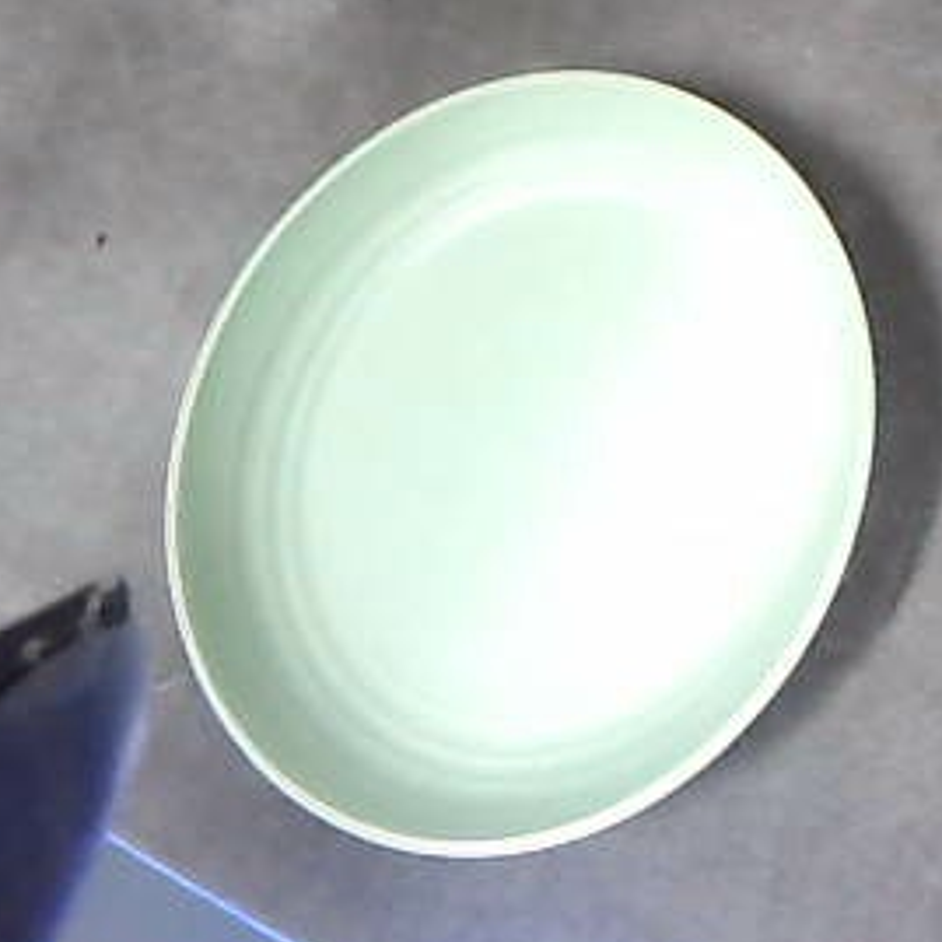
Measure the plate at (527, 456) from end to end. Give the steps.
Physical span ≈ 19.8 cm
Opposite edges: (330, 820), (715, 105)
Span in pixels = √((715 − 330)² + (820 − 105)²) = 812 px
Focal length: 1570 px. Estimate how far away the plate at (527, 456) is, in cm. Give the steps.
Depth = focal length × physical span / span in pixels = 1570 × 19.8 / 812 = 38.3 cm
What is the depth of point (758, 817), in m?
0.363
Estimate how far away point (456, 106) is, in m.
0.428
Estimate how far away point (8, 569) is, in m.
0.476
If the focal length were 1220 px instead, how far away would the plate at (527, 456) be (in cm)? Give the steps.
Depth = focal length × physical span / span in pixels = 1220 × 19.8 / 812 = 29.7 cm
